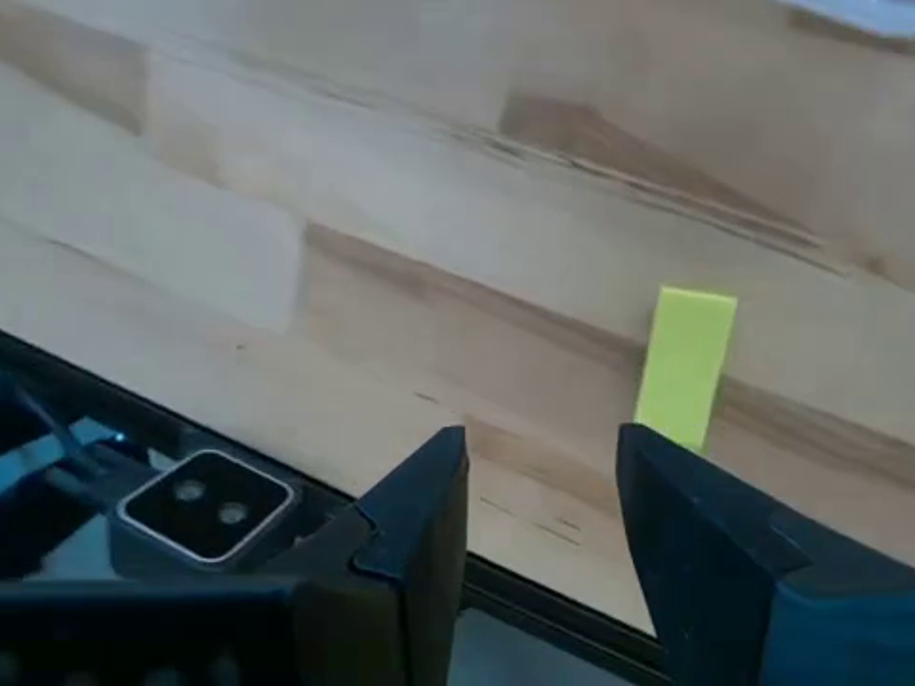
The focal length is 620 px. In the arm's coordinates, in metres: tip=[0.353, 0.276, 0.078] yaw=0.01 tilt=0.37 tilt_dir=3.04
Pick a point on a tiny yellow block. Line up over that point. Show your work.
Tiny yellow block: pixel (689, 357)
Going straight down, the gripper lands at: (624, 330)
Gap right in the picture ≈ 0.018 m
Gap up in the picture ≈ -0.006 m
Picture right, in the arm's axes = (cos(yaw), sin(yaw)) = (cos(0.01), sin(0.01)) = (1.000, 0.010)
Picture up, in the arm's axes = (-sin(yaw), cos(yaw)) = (-0.010, 1.000)
Move = gap right × picture right + gap up × picture up = 0.018 × (1.000, 0.010) + (-0.006) × (-0.010, 1.000) = (0.018, -0.006) m
Goal = tip + move = (0.353, 0.276) + (0.018, -0.006) = (0.371, 0.270) m
Length of the move = √(0.018² + (-0.006)²) = 0.019 m
Lined up before moving (within 0.02 m)? 0.019 < 0.02, so yes
